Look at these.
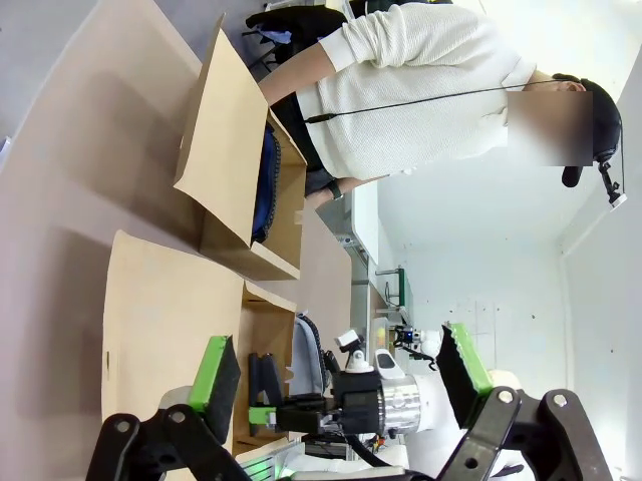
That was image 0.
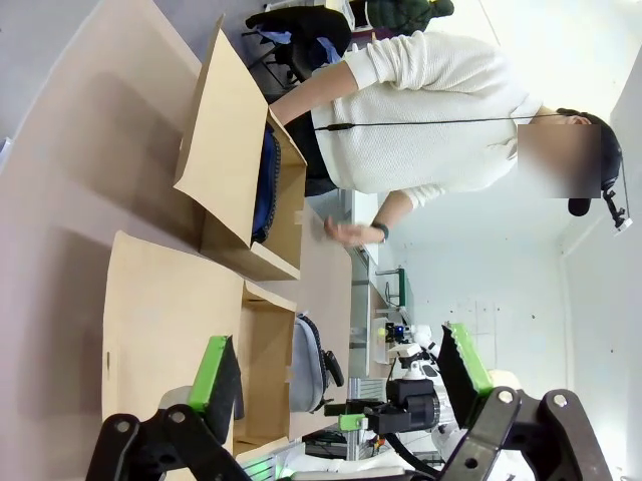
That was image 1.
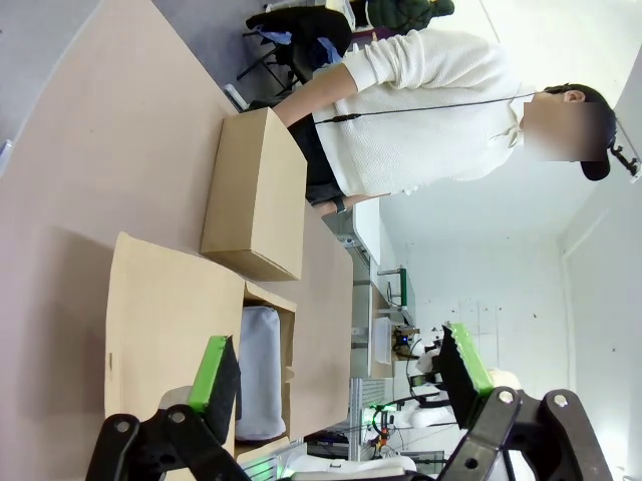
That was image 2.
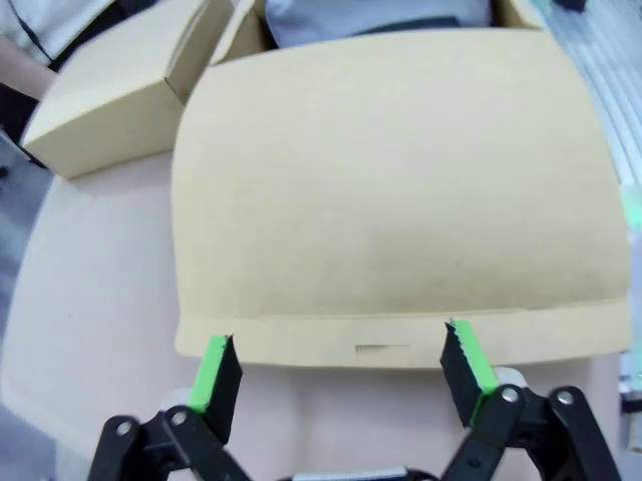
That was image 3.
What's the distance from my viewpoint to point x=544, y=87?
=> 17cm
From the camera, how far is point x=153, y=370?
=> 25cm
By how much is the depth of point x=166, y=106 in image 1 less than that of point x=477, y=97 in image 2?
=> 24cm
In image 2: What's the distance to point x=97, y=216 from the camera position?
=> 39cm
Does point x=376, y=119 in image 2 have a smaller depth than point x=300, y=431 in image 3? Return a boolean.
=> false
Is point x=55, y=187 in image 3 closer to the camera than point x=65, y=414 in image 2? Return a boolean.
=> false
